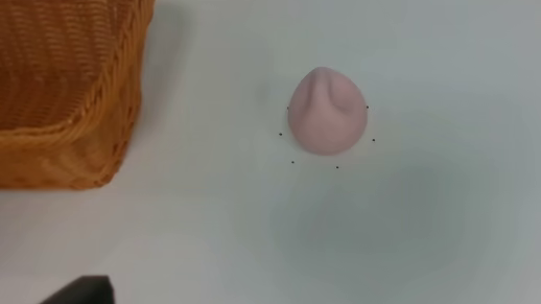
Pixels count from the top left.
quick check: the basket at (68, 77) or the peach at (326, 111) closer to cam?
peach
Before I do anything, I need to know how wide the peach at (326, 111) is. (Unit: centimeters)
6.3
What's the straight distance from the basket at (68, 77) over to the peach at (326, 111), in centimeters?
25.1
